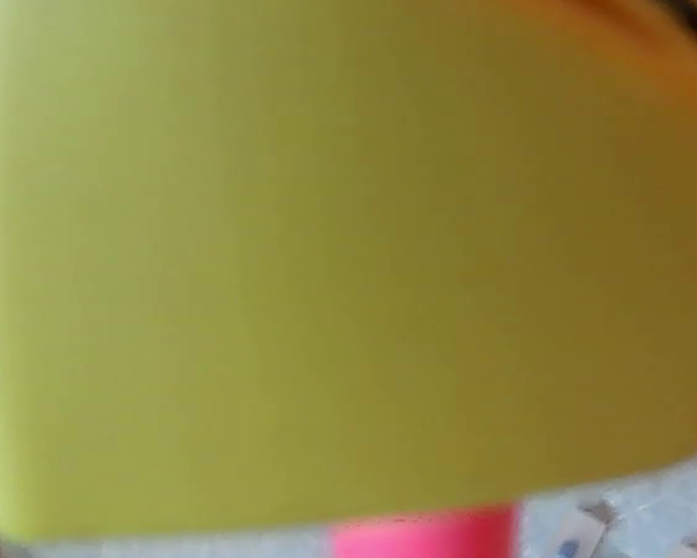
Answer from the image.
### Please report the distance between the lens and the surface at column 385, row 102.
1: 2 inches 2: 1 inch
2: 1 inch

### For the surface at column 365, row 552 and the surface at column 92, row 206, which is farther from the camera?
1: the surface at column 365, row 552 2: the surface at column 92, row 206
1: the surface at column 365, row 552

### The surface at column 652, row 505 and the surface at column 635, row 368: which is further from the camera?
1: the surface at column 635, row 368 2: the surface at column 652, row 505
2: the surface at column 652, row 505

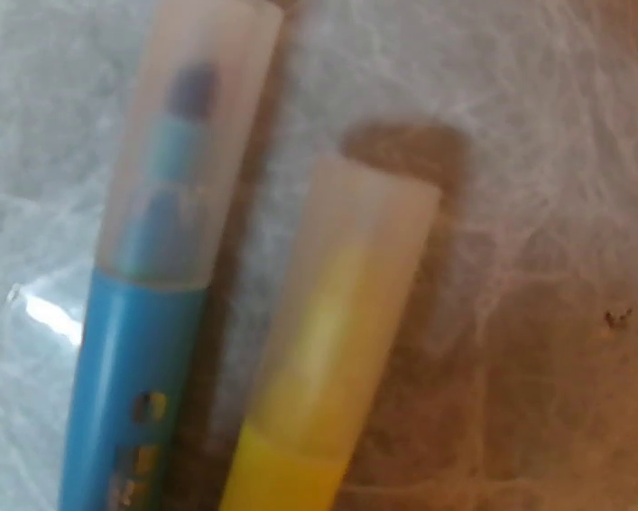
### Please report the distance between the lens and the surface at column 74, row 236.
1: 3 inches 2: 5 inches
1: 3 inches

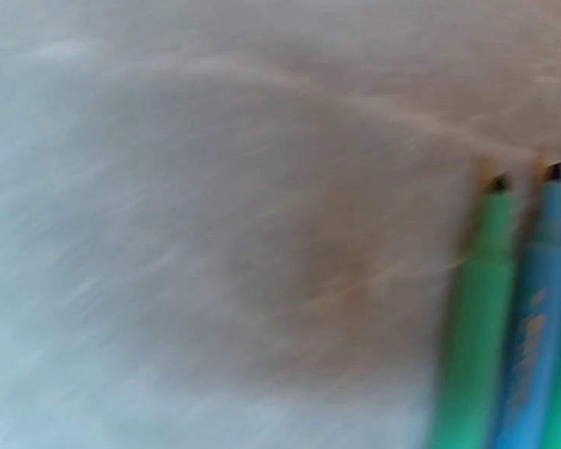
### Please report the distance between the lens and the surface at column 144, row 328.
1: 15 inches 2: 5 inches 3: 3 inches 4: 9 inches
2: 5 inches

